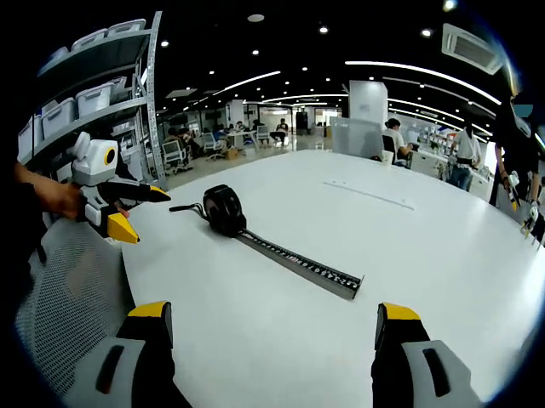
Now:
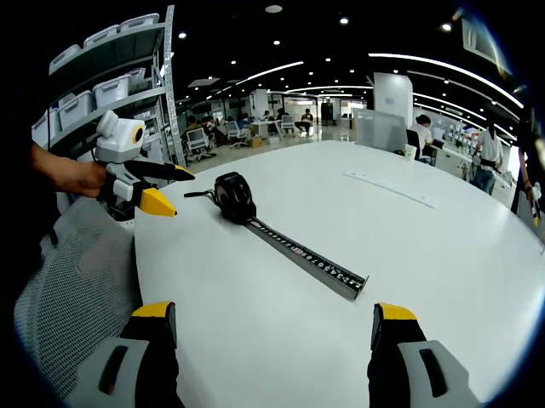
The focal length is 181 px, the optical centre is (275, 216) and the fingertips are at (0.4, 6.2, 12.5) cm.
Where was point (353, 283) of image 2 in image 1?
[351, 284]
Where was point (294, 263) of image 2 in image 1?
[288, 270]
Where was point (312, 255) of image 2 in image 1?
[307, 262]
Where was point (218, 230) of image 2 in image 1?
[207, 243]
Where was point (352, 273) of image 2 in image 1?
[348, 275]
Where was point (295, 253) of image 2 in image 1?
[290, 261]
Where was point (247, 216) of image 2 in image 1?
[238, 228]
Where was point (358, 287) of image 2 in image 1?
[356, 287]
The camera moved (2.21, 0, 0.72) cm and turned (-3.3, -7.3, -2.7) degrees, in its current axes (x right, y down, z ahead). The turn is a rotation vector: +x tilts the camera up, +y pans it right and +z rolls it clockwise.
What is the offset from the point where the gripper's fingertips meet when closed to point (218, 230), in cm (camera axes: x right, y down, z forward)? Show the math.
Match in image 1: (207, 243)
Lens distortion: too large to triangulate
Estimated depth ≈ 30.2 cm
Right of the camera ≈ -9.8 cm
Down from the camera ≈ 2.4 cm
From the fingertips = (right, down, depth) − fingertips = (-9.8, 2.4, 30.2) − (0.4, 6.2, 12.5) = (-10.2, -3.8, 17.7) cm
Between the fingers? no
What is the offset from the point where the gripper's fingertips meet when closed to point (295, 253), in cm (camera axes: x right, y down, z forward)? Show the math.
Match in image 1: (290, 261)
Lens distortion: small
With the camera's turn undone = (290, 261) rotated by (3.3, 7.3, 2.7) degrees = (311, 252)
Shift in x = 311 − 295 = 16 px
Pixels from centre = 311 − 275 = 36 px
Depth = (focal length × move right − pixels from centre × move ahead) ÷ shift = (181 × 2.21 − 36 × 0.72) ÷ 16 = (400.01 − 25.92) ÷ 16 = 374.09 ÷ 16 = 23.4 cm
Right of the camera = (x − centre x) × depth ÷ focal length = (295 − 275) × 23.4 ÷ 181 = 2.6 cm
Down from the camera = (y − centre y) × depth ÷ focal length = (253 − 216) × 23.4 ÷ 181 = 4.8 cm
From the fingertips = (right, down, depth) − fingertips = (2.6, 4.8, 23.4) − (0.4, 6.2, 12.5) = (2.2, -1.4, 10.9) cm
Between the fingers? no
